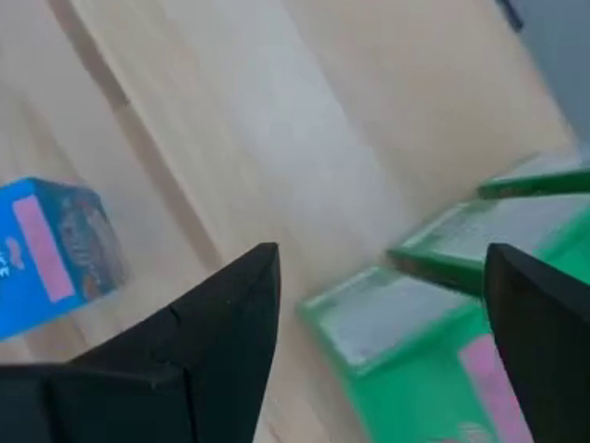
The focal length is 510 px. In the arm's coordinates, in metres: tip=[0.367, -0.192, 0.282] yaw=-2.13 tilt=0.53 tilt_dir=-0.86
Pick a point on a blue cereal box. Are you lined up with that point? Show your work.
Blue cereal box: pixel (35, 238)
Where the gripper would land: (310, 258)
Error right in the image ≈ -0.136 m
Error up in the image ≈ 0.009 m
Image right, in the arm's axes = (cos(yaw), sin(yaw)) = (cos(-2.13), sin(-2.13)) = (-0.531, -0.848)
Image up, in the arm's axes = (-sin(yaw), cos(yaw)) = (0.848, -0.531)
Move = error right · image right + error up · image up = -0.136 · (-0.531, -0.848) + 0.009 · (0.848, -0.531) = (0.080, 0.111) m
New position = tip + move = (0.367, -0.192) + (0.080, 0.111) = (0.447, -0.081) m
Length of the move = √(0.080² + 0.111²) = 0.137 m
Lined up (within 0.02 m)? 0.137 ≥ 0.02, so no
